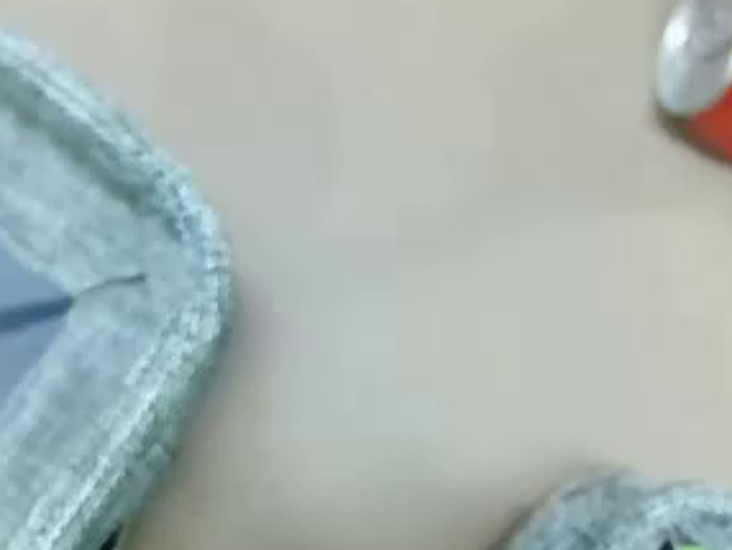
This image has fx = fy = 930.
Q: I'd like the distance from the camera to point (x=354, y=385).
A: 251 mm from the camera.
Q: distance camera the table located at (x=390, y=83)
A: It's roughly 269 mm from the lens.
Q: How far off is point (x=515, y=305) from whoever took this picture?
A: I'd estimate 262 mm.
